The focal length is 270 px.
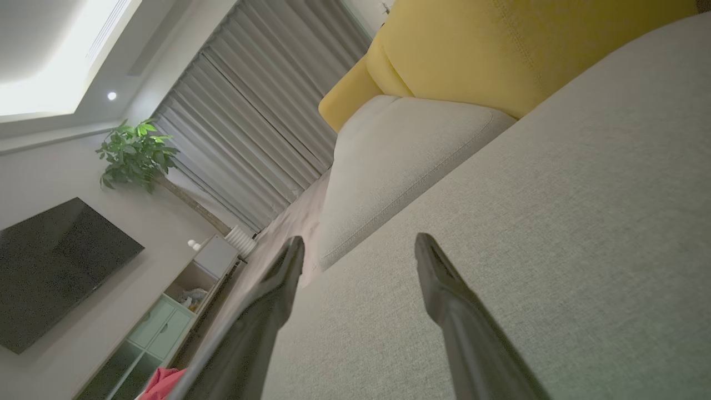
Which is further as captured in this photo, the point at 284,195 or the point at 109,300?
the point at 284,195

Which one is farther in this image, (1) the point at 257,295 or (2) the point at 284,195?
(2) the point at 284,195

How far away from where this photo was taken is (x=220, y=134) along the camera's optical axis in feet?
11.738

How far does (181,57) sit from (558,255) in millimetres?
4127

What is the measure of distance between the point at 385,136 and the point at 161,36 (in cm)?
343.4

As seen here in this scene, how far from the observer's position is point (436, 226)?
32.2 centimetres

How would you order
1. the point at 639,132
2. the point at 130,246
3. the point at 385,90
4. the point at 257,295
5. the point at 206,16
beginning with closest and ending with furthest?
the point at 257,295 → the point at 639,132 → the point at 385,90 → the point at 130,246 → the point at 206,16

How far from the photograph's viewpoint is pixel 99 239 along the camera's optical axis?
2.289m

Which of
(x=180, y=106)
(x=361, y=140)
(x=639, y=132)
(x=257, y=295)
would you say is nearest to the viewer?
(x=257, y=295)

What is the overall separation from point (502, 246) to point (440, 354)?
0.345ft

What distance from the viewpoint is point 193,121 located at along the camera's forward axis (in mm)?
3501

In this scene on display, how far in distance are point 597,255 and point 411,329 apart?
0.480ft

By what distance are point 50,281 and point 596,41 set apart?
2991mm

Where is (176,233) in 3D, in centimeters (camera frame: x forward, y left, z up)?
(306.7, 202.1, -11.1)

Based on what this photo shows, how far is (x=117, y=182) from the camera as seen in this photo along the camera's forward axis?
112.25 inches

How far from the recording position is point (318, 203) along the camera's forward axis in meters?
2.722

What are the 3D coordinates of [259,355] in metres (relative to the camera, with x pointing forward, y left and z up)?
(0.067, 0.024, -0.033)

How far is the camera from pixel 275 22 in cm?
307.3

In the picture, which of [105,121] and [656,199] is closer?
[656,199]

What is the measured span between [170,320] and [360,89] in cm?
255.6

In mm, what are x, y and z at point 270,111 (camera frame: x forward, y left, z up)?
(3483, 1095, 1419)

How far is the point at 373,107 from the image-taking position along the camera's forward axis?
76.17 inches

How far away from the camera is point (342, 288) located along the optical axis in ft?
1.256
